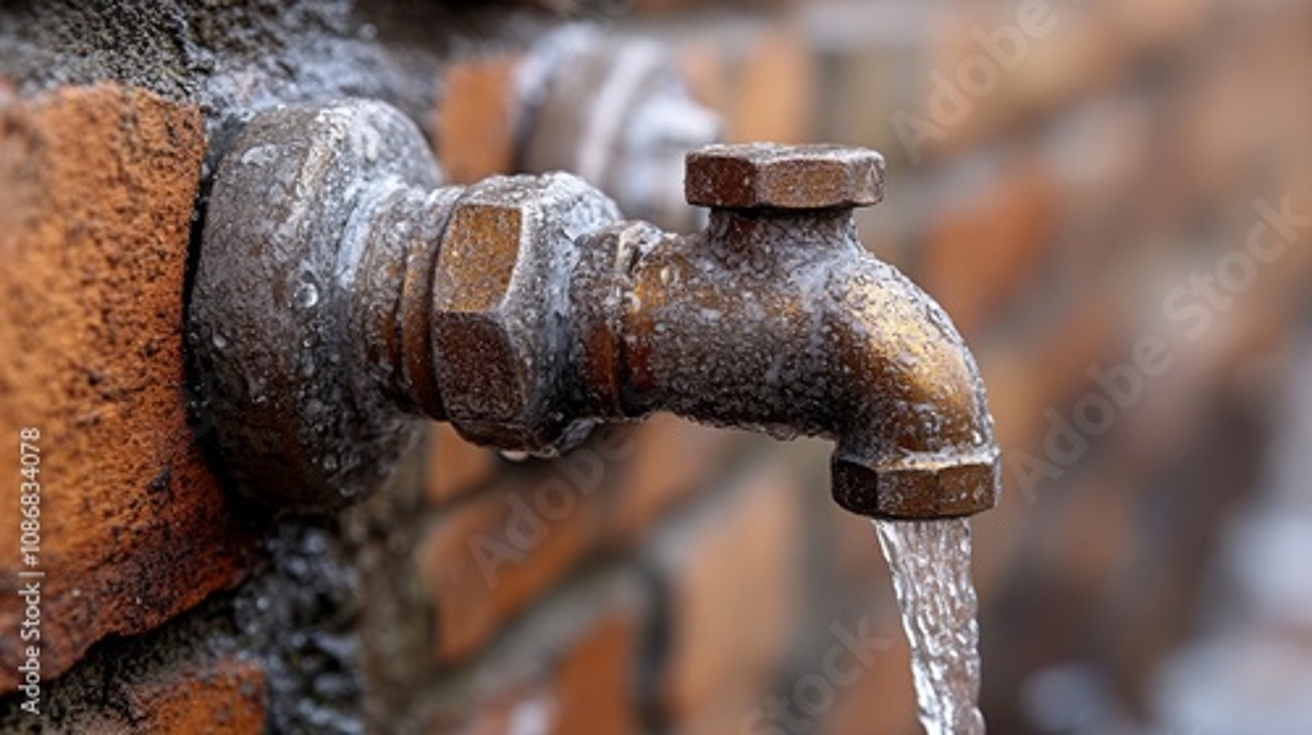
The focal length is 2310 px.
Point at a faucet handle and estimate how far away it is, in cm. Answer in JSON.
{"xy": [783, 177], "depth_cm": 31.7}
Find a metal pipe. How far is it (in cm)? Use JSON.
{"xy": [560, 313], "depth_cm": 33.1}
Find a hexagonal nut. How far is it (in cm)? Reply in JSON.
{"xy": [507, 300], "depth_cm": 32.2}
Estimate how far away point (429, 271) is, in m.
0.33
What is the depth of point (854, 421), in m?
0.32
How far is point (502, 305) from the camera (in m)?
0.32
